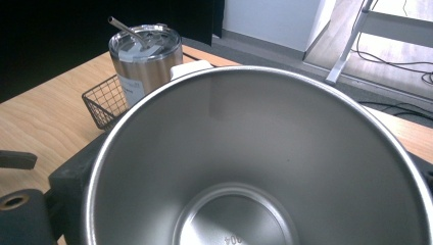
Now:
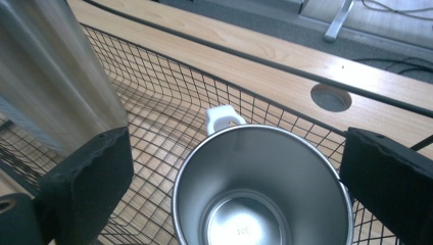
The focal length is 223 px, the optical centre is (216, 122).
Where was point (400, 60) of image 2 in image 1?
[394, 105]
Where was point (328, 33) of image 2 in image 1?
[328, 77]
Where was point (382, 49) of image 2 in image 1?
[377, 94]
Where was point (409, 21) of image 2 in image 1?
[400, 72]
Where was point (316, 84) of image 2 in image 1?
hidden
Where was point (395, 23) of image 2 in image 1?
[388, 73]
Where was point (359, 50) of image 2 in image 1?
[357, 94]
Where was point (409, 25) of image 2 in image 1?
[400, 75]
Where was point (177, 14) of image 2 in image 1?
[214, 59]
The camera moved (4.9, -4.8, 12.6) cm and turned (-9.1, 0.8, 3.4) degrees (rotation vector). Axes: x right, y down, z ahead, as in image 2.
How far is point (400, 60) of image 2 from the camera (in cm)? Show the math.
In image 1: (394, 105)
Lens distortion: small
Without the rotation = (394, 105) rotated by (9.1, -0.8, -3.4) degrees = (392, 58)
Disparity in x = 392 − 400 = -8 px, too small to triangulate
Depth ≈ 130.5 cm
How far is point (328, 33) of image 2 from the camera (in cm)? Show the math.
In image 1: (328, 77)
Lens distortion: small
Without the rotation = (328, 77) rotated by (9.1, -0.8, -3.4) degrees = (325, 32)
Disparity in x = 325 − 328 = -3 px, too small to triangulate
Depth ≈ 141.5 cm
